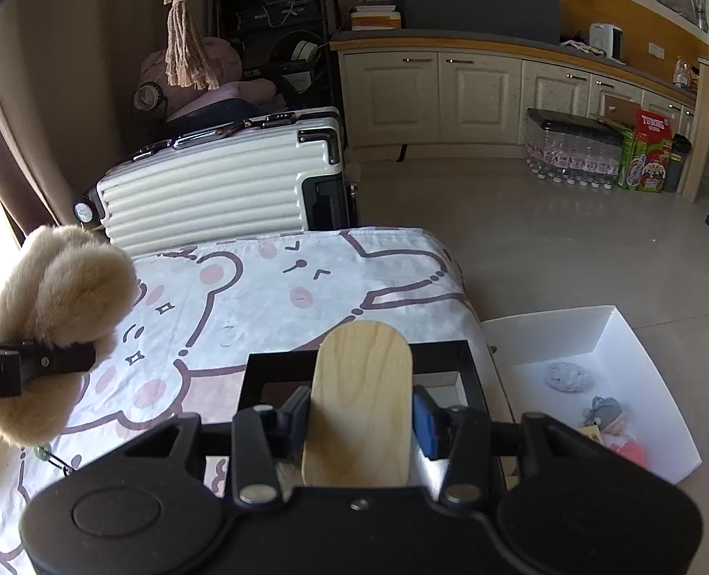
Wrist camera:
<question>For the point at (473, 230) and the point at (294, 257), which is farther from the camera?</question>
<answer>The point at (473, 230).</answer>
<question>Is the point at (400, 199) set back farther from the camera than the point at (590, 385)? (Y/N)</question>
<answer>Y.</answer>
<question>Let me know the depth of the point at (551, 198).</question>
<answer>About 1054 mm.</answer>
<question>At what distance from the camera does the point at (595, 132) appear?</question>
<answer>About 991 mm.</answer>
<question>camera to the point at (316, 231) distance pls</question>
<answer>About 576 mm.</answer>
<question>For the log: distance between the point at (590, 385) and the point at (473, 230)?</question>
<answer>About 548 mm.</answer>
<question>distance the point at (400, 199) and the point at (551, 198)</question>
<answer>About 541 mm.</answer>
